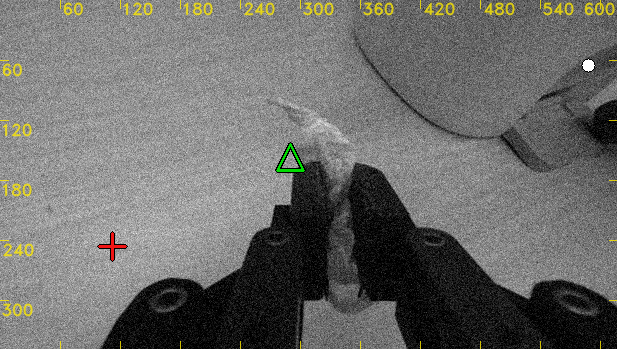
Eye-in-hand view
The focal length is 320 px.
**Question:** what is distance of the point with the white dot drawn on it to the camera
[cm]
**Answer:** 18.2 centimeters

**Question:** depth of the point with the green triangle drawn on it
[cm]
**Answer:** 20.4 centimeters

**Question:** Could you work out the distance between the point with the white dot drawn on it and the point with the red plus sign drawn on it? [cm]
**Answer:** 28.5 centimeters

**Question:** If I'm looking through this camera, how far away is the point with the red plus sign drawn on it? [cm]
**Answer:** 16.5 centimeters

